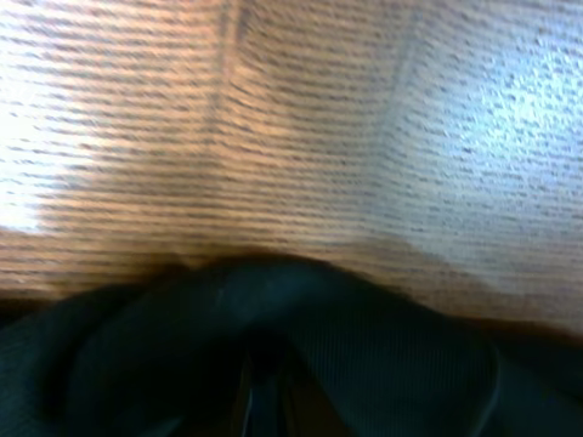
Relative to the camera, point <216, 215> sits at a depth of 9 cm.
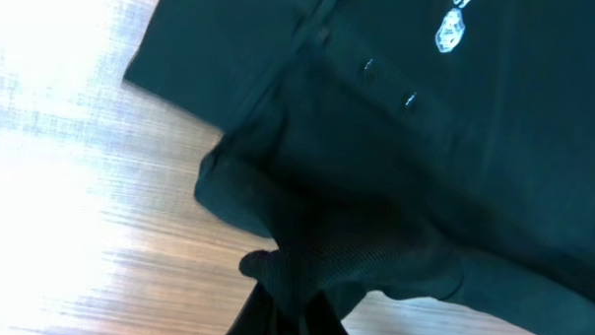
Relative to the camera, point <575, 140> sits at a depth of 25 cm.
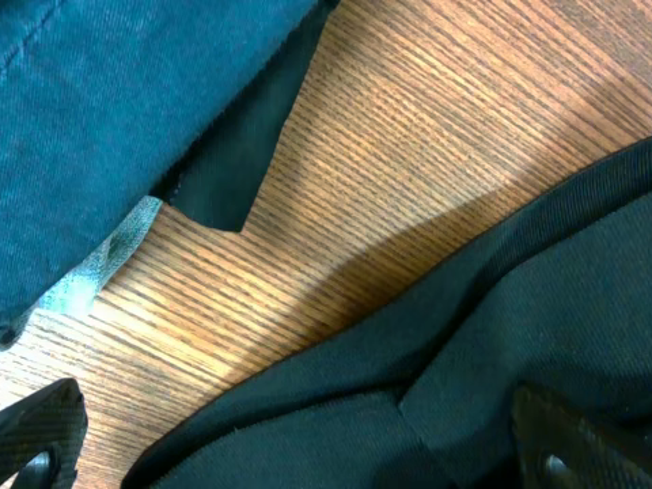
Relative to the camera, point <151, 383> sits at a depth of 13 cm.
